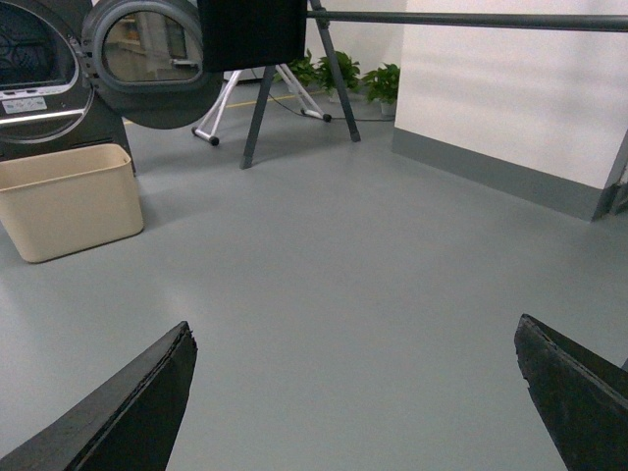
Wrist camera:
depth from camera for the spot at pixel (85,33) 1.217 m.
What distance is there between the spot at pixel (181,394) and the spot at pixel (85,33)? 1.487 m.
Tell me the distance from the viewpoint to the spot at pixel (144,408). 0.076 m.
